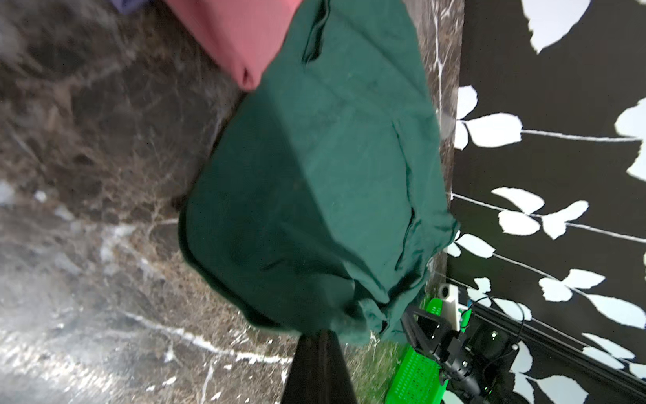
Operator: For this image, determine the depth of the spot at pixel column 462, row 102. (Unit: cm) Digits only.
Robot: 51.5
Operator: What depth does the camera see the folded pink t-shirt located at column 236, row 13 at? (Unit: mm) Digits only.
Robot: 93
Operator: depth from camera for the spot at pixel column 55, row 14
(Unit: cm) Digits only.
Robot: 9.0
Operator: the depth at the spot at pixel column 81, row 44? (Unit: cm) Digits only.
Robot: 9.8
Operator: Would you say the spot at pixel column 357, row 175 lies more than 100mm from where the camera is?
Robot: Yes.
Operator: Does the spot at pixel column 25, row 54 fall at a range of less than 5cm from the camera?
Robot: No.
